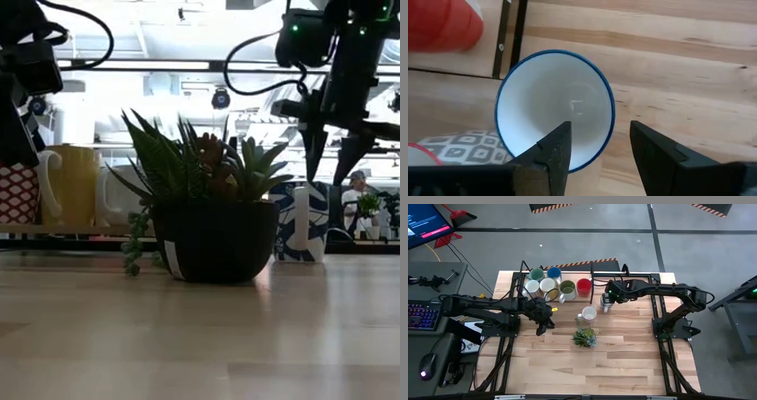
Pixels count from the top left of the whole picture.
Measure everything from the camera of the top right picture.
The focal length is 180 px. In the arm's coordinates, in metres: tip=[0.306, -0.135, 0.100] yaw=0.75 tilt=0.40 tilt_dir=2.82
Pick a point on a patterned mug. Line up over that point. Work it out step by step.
Patterned mug: pixel (462, 148)
Where the gripper would land: (611, 112)
Offset right in the image ≈ -0.128 m
Offset up in the image ≈ -0.027 m
Image right, in the arm's axes = (cos(yaw), sin(yaw)) = (cos(0.75), sin(0.75)) = (0.732, 0.682)
Image up, in the arm's axes = (-sin(yaw), cos(yaw)) = (-0.682, 0.732)
Move = offset right * image right + offset up * image up = -0.128 * (0.732, 0.682) + (-0.027) * (-0.682, 0.732) = (-0.075, -0.107) m
Goal = tip + move = (0.306, -0.135) + (-0.075, -0.107) = (0.231, -0.242) m
Length of the move = sqrt((-0.075)^2 + (-0.107)^2) = 0.131 m
Lined up to begin with (within 0.02 m)? 0.131 >= 0.02, so no
